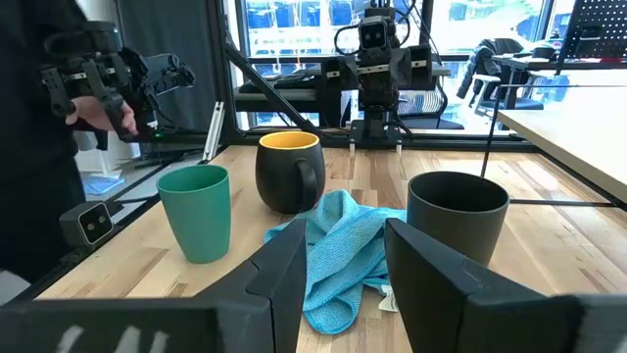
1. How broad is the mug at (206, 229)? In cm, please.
roughly 6.7 cm
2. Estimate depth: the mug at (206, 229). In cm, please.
Depth: 35.4 cm.
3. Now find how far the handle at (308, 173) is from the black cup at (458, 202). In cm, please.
They're about 19.1 cm apart.
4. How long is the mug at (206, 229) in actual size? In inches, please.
Estimated 4.6 in.
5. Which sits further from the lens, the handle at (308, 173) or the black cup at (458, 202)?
My answer is the handle.
